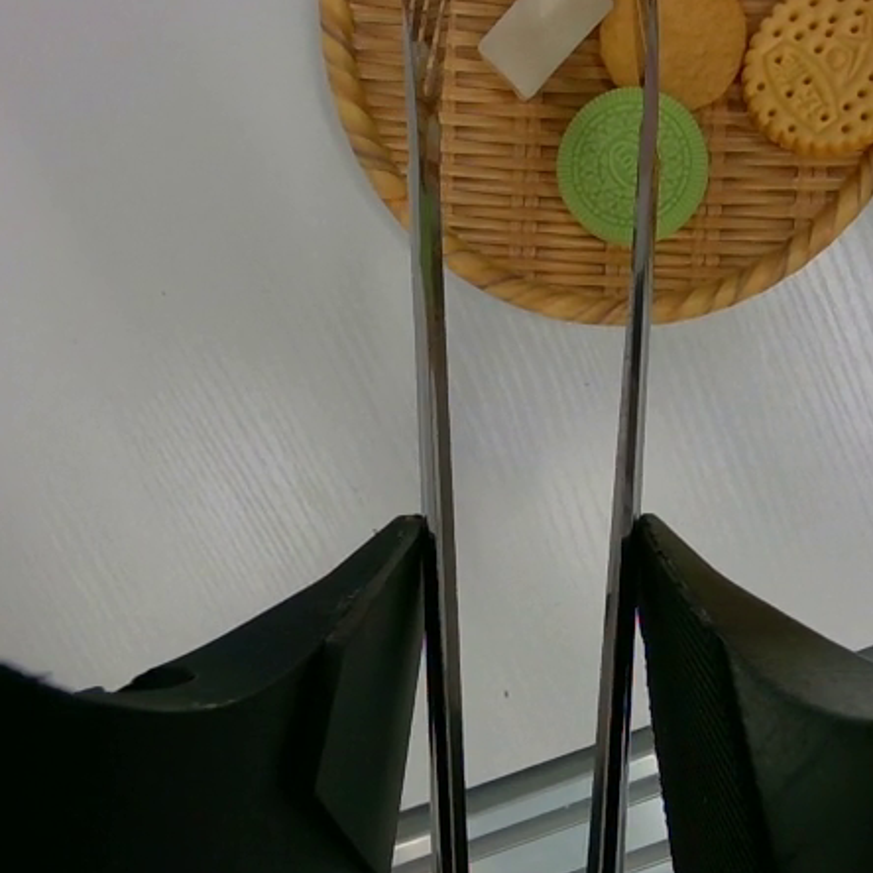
Q: Which lateral direction should the end effector move to get clear of the yellow biscuit @ [832, 65]?
[1] right [2] left
A: 2
Q: State whether the green cookie @ [596, 170] lies to the right or left of the yellow biscuit @ [832, 65] as seen in the image.
[1] right [2] left
A: 2
Q: Which sideways direction, as seen in the image, moves the gripper away from the yellow cookie @ [700, 12]?
[1] left [2] right
A: 1
Q: If the gripper moves 3 in straight forward, do its fingertips undershoot the position level with the yellow cookie @ [700, 12]?
[1] Yes [2] No
A: 1
